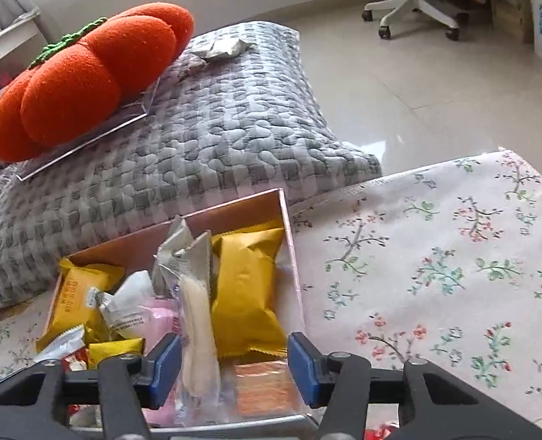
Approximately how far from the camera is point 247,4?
179.6 centimetres

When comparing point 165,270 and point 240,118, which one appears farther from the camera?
point 240,118

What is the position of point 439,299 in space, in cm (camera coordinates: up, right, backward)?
(-5.8, 13.2, -24.6)

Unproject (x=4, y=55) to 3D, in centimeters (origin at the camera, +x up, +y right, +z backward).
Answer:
(83.9, -121.9, -117.8)

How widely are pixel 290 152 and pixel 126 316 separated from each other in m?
0.212

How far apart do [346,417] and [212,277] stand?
8.38 inches

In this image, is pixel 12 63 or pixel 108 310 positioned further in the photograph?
pixel 12 63

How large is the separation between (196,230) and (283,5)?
200.1 cm

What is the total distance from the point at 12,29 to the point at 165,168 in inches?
66.26

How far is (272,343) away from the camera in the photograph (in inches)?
9.32

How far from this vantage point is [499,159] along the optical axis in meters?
0.323

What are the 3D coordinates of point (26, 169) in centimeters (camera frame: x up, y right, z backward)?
(8.7, -36.0, -43.1)

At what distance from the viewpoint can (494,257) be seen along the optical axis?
0.254 meters

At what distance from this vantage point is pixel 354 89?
1.134 meters

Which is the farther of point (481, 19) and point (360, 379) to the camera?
point (481, 19)

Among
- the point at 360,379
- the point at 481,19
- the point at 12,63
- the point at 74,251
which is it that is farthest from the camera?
the point at 12,63

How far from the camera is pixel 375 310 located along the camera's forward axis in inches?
10.06

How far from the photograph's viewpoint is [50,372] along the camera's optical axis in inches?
2.79

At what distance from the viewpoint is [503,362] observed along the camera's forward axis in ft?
0.645

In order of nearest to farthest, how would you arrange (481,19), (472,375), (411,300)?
(472,375), (411,300), (481,19)

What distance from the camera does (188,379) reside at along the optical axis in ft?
0.678

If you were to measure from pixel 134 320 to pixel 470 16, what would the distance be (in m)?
2.002

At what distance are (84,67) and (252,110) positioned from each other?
0.211 metres
